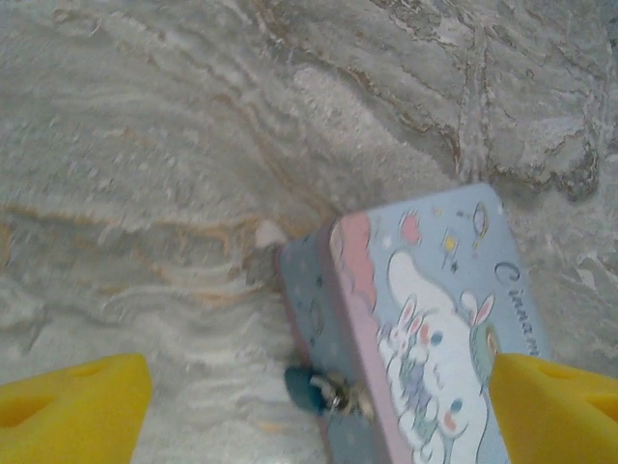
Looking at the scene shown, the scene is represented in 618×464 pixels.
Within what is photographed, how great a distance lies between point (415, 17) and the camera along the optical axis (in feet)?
1.140

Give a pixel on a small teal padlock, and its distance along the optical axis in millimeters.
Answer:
(307, 387), 208 millimeters

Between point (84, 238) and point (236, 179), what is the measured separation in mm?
89

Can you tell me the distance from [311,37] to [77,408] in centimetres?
28.5

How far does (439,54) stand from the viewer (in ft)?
1.164

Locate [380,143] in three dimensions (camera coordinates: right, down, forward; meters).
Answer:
(0.053, -0.070, 0.298)

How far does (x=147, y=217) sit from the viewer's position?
0.206m

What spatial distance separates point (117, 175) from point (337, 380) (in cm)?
15.9

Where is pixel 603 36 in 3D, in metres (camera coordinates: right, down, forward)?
(0.417, -0.283, 0.541)

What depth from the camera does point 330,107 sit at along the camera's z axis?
0.922 feet

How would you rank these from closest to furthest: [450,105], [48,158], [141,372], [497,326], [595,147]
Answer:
1. [141,372]
2. [48,158]
3. [497,326]
4. [450,105]
5. [595,147]

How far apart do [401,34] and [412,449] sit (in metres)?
0.320

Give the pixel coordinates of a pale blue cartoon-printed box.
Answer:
[434,319]

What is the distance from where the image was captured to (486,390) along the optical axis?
0.199m

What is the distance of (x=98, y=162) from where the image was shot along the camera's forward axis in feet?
0.655

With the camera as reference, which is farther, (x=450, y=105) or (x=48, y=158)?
(x=450, y=105)

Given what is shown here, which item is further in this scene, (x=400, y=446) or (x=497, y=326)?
(x=497, y=326)

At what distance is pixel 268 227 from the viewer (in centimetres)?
24.0

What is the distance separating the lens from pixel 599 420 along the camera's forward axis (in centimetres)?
6.1
